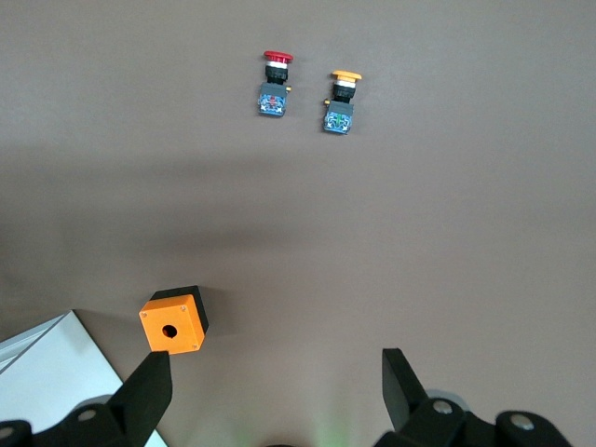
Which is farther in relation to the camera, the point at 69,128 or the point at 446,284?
the point at 446,284

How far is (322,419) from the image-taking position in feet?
2.13

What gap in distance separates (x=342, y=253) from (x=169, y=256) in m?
0.27

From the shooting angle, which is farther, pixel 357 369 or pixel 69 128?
pixel 357 369

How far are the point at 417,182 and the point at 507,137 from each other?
13.8 cm

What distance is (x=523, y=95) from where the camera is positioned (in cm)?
49.0

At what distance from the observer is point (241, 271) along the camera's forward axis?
0.56m

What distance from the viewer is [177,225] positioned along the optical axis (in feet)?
1.77

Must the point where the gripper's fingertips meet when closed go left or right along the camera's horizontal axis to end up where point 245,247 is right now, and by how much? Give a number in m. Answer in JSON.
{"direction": "left", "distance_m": 0.073}

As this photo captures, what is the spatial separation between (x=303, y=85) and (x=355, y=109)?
78 mm

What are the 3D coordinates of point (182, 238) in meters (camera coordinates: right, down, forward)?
(-0.179, 0.021, 0.545)

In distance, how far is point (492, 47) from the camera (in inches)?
18.58

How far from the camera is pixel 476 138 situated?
506 mm

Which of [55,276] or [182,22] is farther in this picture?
[55,276]

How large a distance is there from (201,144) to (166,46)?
0.436ft

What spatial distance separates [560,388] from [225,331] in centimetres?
59.6

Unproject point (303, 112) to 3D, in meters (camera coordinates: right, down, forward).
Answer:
(0.004, -0.155, 0.495)

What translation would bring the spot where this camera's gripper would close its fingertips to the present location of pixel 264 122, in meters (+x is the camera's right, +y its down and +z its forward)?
(-0.039, -0.202, 0.335)

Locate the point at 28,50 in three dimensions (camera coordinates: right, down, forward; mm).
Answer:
(-356, -229, 469)

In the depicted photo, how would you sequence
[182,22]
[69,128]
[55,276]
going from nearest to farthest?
[182,22] → [69,128] → [55,276]

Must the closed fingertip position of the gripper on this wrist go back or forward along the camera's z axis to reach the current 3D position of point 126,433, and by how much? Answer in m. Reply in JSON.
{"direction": "back", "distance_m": 0.052}

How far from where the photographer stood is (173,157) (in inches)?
20.10

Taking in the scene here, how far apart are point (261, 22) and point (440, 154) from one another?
301mm

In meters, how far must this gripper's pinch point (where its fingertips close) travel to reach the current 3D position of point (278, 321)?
0.44

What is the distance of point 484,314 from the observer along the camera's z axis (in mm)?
589

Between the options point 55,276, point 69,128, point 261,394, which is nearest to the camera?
point 69,128

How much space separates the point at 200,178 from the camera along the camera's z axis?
0.52 m
